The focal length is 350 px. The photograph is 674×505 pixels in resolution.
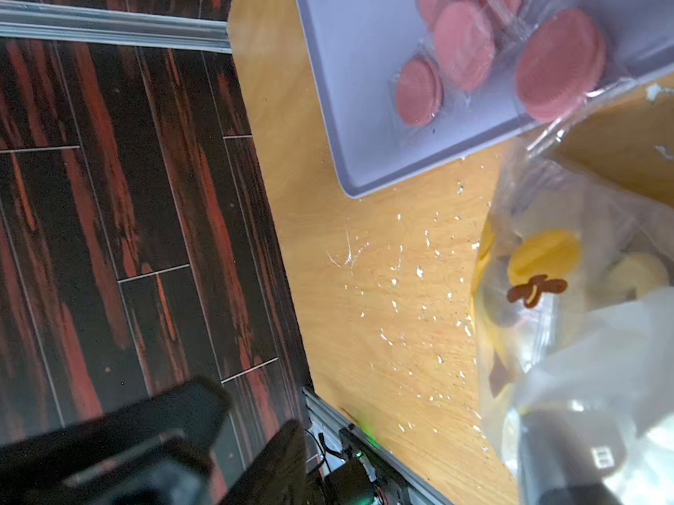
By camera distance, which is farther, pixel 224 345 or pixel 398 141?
pixel 224 345

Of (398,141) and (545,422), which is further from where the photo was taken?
(398,141)

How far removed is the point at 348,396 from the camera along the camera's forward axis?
578mm

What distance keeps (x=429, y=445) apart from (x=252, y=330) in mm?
516

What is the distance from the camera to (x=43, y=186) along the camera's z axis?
2.292ft

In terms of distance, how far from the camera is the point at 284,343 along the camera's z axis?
0.832 m

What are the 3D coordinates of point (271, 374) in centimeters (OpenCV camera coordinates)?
(-13.3, 24.9, 82.1)

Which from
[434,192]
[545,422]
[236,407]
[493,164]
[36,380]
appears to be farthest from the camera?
[236,407]

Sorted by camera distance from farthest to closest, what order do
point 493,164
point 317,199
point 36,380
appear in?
point 36,380 > point 317,199 > point 493,164

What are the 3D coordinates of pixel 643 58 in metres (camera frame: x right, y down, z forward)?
(0.129, -0.077, 0.122)

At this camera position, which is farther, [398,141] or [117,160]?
[117,160]

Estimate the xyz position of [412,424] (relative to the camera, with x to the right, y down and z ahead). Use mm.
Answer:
(90, 186, 400)

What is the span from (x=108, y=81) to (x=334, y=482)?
76.7 centimetres

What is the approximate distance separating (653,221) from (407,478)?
16.90 inches

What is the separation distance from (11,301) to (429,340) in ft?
2.275

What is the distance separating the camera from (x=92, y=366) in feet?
2.337

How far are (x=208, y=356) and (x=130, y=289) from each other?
185mm

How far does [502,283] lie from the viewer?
0.480 ft

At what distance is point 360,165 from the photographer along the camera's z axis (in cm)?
35.9

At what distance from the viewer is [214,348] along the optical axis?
783 mm

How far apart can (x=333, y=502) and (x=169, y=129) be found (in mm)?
694

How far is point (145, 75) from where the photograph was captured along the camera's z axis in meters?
0.761

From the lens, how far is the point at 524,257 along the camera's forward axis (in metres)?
0.139
